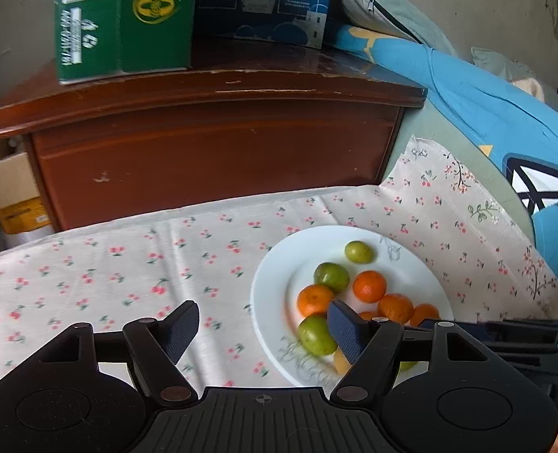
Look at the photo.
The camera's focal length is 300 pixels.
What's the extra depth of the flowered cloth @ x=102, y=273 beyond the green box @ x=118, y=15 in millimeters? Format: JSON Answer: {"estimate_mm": 95}
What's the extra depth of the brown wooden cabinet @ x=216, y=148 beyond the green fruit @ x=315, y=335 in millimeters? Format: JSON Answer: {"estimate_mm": 76}
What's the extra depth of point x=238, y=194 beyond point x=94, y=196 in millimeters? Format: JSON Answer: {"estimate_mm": 90}
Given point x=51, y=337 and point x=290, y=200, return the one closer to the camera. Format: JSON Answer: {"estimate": "point x=51, y=337"}
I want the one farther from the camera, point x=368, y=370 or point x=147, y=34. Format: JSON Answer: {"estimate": "point x=147, y=34"}
